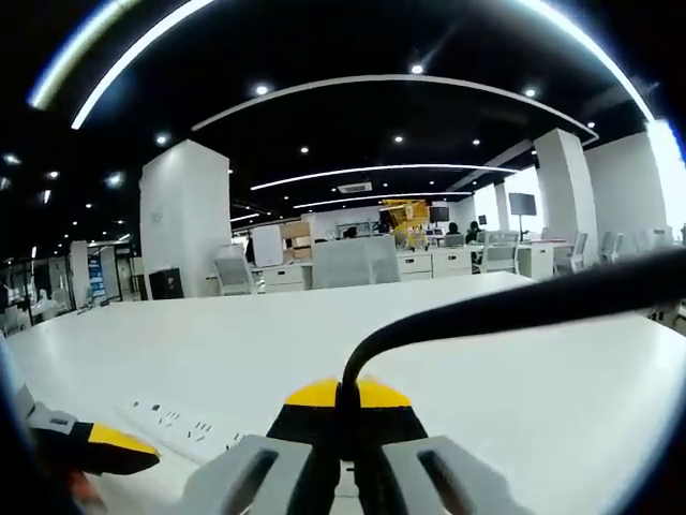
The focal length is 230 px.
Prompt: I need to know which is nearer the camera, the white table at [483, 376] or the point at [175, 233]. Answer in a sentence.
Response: Of the point at [175, 233] and the white table at [483, 376], the one nearer the lens is the white table at [483, 376].

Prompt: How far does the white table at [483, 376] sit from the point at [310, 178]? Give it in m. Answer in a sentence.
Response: The 3D distance between the point at [310, 178] and the white table at [483, 376] comes to 5.154m.

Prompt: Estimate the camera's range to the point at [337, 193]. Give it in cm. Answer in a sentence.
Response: The camera is separated from the point at [337, 193] by 504.4cm.

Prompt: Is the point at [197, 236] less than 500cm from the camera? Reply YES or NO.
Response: YES

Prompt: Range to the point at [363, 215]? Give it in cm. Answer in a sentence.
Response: From the lens, the point at [363, 215] is about 525.1cm away.

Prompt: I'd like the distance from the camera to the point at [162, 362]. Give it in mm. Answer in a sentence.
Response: From the viewpoint of this photo, the point at [162, 362] is 242mm away.

